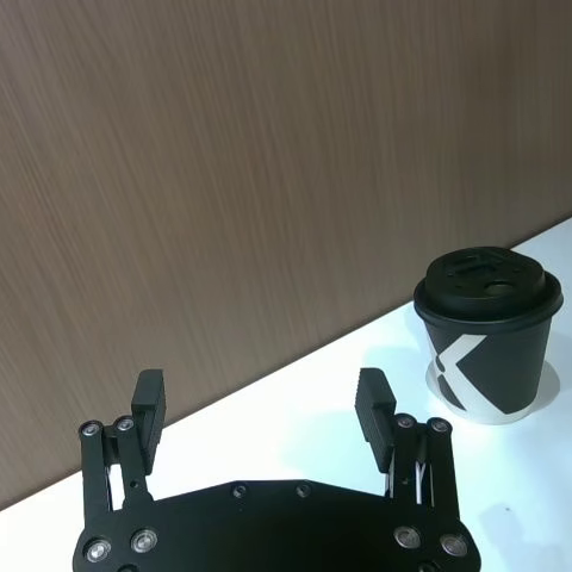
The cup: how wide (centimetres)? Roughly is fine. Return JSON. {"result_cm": 8}
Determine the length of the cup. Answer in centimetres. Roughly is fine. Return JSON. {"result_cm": 12}
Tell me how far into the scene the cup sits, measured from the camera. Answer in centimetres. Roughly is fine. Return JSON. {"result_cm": 30}
